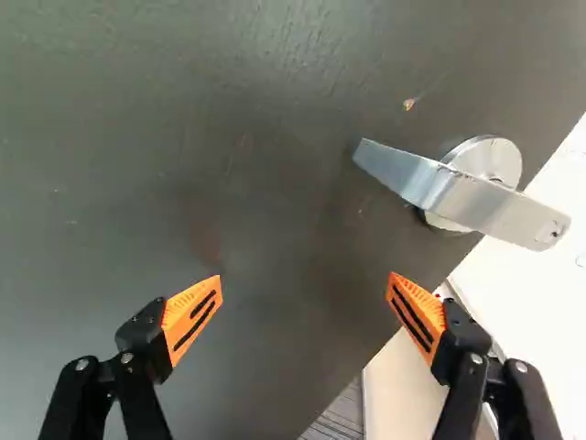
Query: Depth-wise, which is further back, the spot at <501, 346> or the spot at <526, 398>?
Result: The spot at <501, 346>
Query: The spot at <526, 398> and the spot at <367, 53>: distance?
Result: Around 0.179 m
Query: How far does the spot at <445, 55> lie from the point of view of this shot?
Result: Around 0.126 m
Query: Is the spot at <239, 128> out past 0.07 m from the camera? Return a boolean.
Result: True
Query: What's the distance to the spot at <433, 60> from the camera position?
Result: Around 0.126 m
